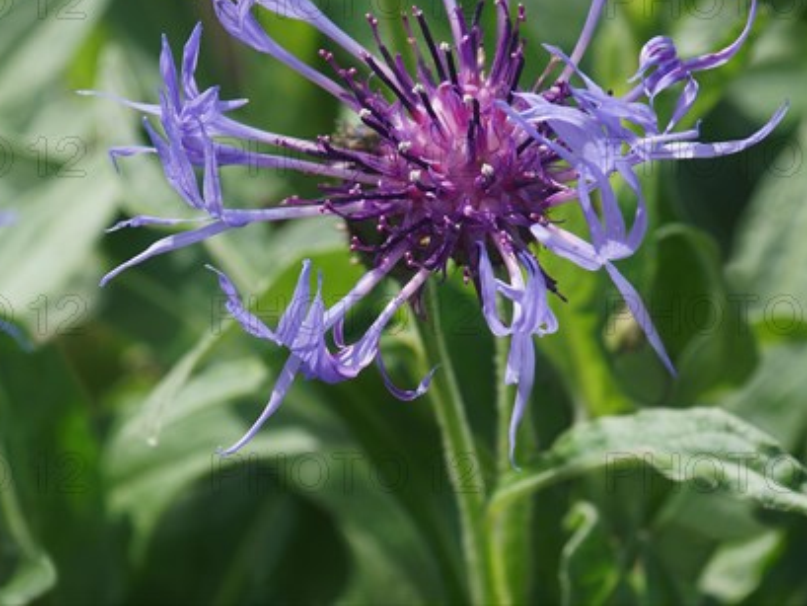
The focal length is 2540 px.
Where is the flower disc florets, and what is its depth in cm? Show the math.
Position in the image: (442, 149)
Opposite edges: (425, 267), (460, 10)
Size in pixels = √((460 - 425)² + (267 - 10)²) = 259 px
Actual size ≈ 2.3 cm
Distance from the camera = focal length · actual size / size in pixels = 2540 · 2.3 / 259 = 22.6 cm
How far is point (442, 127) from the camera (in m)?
0.227
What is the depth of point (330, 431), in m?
0.285
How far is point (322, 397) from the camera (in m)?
0.281
